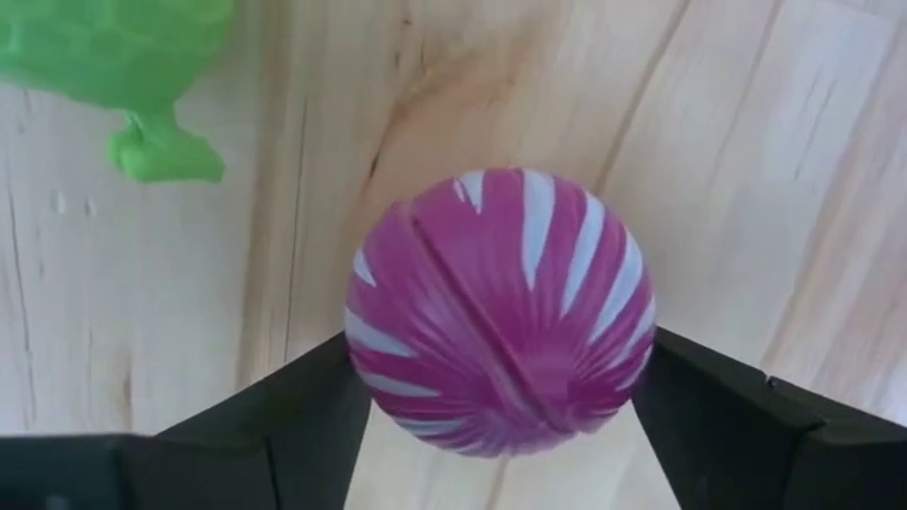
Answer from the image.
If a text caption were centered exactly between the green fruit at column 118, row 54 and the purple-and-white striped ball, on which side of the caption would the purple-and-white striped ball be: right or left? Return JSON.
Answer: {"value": "right"}
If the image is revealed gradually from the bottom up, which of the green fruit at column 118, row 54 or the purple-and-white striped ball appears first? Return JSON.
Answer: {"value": "the purple-and-white striped ball"}
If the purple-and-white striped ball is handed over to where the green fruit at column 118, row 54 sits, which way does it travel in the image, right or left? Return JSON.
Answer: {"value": "left"}
